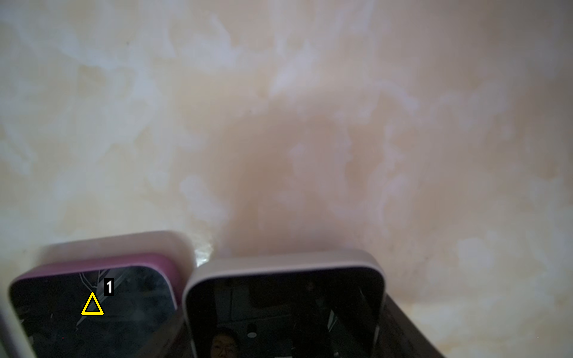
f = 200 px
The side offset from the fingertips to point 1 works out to 8.1 centimeters left.
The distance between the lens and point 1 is 8.6 centimeters.
